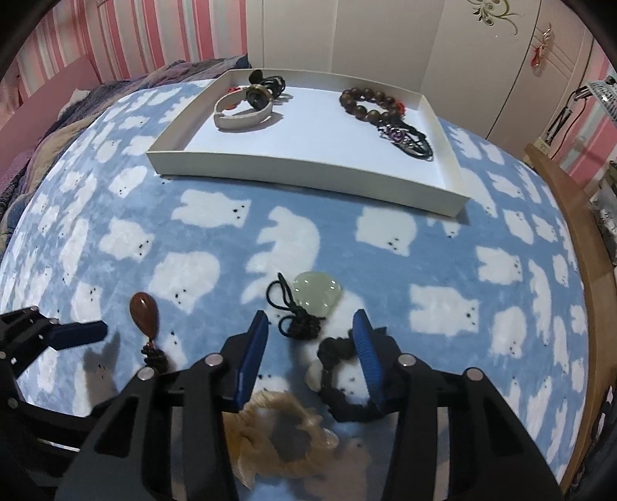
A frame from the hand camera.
measured depth of the spot at pixel <173, 73> (cm): 87.6
measured depth of the spot at pixel <218, 132> (cm): 25.4
measured depth of the spot at pixel <361, 54> (cm): 70.4
measured depth of the spot at pixel <226, 124> (cm): 24.2
measured depth of the spot at pixel <403, 105> (cm): 31.4
measured depth of the spot at pixel <200, 309> (cm): 15.9
camera-to-spot at pixel <388, 426> distance (cm): 12.7
